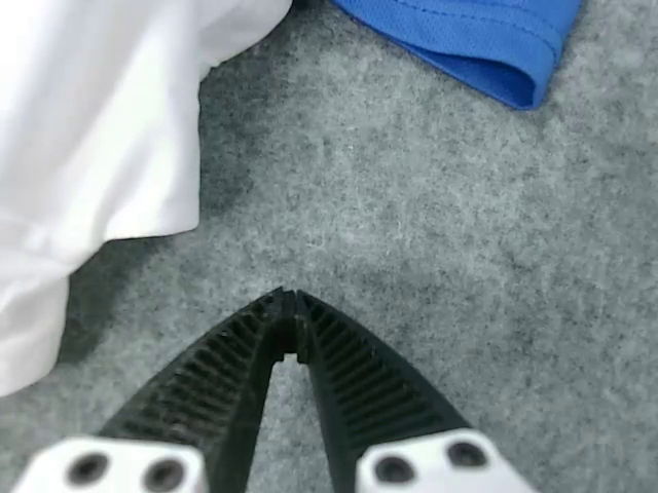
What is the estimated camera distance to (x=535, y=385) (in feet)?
0.452

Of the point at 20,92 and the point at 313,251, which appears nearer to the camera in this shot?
the point at 20,92

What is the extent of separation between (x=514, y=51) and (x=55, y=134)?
12.6cm

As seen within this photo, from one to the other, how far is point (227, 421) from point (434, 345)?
0.073 m

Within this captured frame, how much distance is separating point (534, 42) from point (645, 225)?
0.064 meters

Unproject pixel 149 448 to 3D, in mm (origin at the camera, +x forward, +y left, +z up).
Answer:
(76, 28, -33)

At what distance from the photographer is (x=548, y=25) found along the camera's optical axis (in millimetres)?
136

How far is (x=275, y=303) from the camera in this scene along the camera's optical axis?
0.124 meters

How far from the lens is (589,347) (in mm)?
138

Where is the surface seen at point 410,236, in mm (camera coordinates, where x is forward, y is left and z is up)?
(143, -27, 1)

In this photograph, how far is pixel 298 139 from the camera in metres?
0.147

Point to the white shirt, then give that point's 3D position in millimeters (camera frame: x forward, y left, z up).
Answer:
[94,123], at (119, 58, 30)

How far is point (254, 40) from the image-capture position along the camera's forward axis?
0.142m

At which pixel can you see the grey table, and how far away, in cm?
(432,205), 14.4 cm

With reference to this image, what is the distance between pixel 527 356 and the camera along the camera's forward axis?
13.9cm

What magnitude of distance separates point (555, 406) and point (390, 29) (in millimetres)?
123

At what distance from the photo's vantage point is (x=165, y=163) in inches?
4.82
